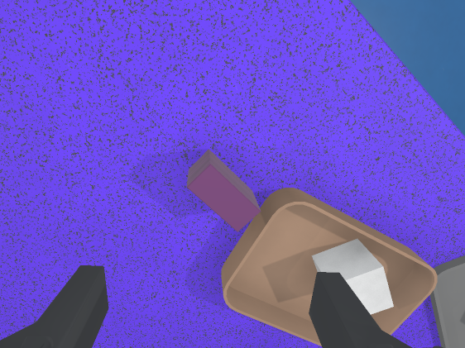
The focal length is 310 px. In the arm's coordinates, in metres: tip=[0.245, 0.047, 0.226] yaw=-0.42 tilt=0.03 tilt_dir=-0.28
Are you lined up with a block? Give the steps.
Block: at (358, 274)
Where the gripper would land: (204, 152)
Offset right in the picture ≈ 0.159 m
Offset up in the picture ≈ -0.106 m
Picture right, in the arm's axes = (cos(yaw), sin(yaw)) = (cos(-0.42), sin(-0.42)) = (0.913, -0.408)
Picture up, in the arm's axes = (-sin(yaw), cos(yaw)) = (0.408, 0.913)
Move = offset right × picture right + offset up × picture up = 0.159 × (0.913, -0.408) + (-0.106) × (0.408, 0.913) = (0.102, -0.162) m
Goal = tip + move = (0.245, 0.047) + (0.102, -0.162) = (0.347, -0.115) m
Length of the move = √(0.102² + (-0.162)²) = 0.191 m
Lined up (within 0.02 m)? 0.191 ≥ 0.02, so no
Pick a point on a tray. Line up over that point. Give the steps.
Tray: at (293, 269)
Where the gripper would land: (204, 152)
Offset right in the picture ≈ 0.112 m
Offset up in the picture ≈ -0.140 m
Picture right, in the arm's axes = (cos(yaw), sin(yaw)) = (cos(-0.42), sin(-0.42)) = (0.913, -0.408)
Picture up, in the arm's axes = (-sin(yaw), cos(yaw)) = (0.408, 0.913)
Move = offset right × picture right + offset up × picture up = 0.112 × (0.913, -0.408) + (-0.140) × (0.408, 0.913) = (0.045, -0.174) m
Goal = tip + move = (0.245, 0.047) + (0.045, -0.174) = (0.290, -0.127) m
Length of the move = √(0.045² + (-0.174)²) = 0.180 m
Already lined up (within 0.02 m)? 0.180 ≥ 0.02, so no
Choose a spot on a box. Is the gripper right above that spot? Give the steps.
Box: at (222, 191)
Where the gripper would land: (204, 152)
Offset right in the picture ≈ 0.017 m
Offset up in the picture ≈ -0.021 m
Picture right, in the arm's axes = (cos(yaw), sin(yaw)) = (cos(-0.42), sin(-0.42)) = (0.913, -0.408)
Picture up, in the arm's axes = (-sin(yaw), cos(yaw)) = (0.408, 0.913)
Move = offset right × picture right + offset up × picture up = 0.017 × (0.913, -0.408) + (-0.021) × (0.408, 0.913) = (0.007, -0.026) m
Goal = tip + move = (0.245, 0.047) + (0.007, -0.026) = (0.252, 0.021) m
Length of the move = √(0.007² + (-0.026)²) = 0.027 m
Lined up (within 0.02 m)? 0.027 ≥ 0.02, so no
